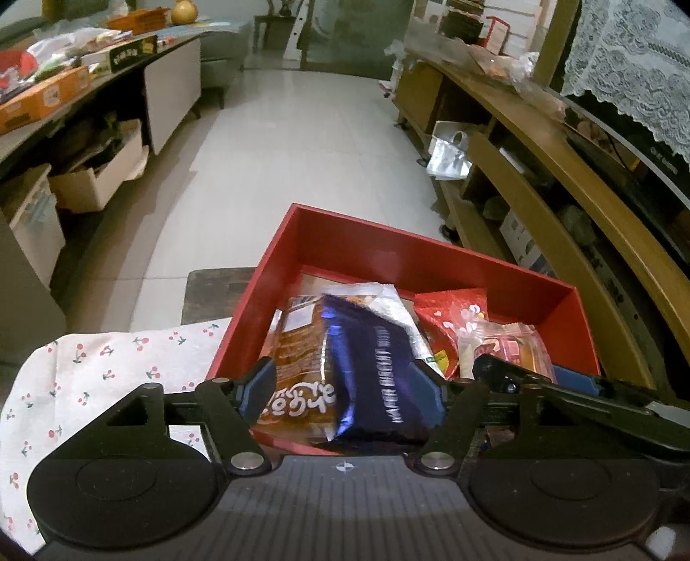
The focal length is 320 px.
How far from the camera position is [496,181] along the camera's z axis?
558mm

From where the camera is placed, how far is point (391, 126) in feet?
4.413

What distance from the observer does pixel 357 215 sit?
84.9 centimetres

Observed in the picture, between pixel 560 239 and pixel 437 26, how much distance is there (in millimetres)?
1259

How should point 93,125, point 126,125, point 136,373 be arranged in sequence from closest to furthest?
point 136,373 < point 93,125 < point 126,125

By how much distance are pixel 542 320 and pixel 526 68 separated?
758 millimetres

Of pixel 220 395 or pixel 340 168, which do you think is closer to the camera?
pixel 220 395

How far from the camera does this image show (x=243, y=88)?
1.496 m

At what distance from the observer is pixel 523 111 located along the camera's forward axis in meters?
0.581

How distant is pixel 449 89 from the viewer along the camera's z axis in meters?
0.858

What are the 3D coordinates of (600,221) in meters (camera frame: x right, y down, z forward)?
(0.322, -0.087, 0.303)

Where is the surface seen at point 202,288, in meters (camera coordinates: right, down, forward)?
(-0.145, -0.003, 0.310)

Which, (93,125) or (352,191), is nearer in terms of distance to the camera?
(93,125)

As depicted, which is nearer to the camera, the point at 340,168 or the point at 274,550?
the point at 274,550

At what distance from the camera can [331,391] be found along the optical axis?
180mm

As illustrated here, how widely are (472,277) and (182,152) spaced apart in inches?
41.79

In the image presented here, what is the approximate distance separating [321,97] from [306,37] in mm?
947

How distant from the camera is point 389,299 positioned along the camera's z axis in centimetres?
27.0

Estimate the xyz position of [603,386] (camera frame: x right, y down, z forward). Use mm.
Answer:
(159, 58, 143)

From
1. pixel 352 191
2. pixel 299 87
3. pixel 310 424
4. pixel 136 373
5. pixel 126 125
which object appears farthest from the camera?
pixel 299 87

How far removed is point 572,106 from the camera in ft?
1.682

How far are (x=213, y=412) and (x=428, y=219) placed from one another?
34.80 inches

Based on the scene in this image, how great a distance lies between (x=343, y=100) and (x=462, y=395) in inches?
69.67
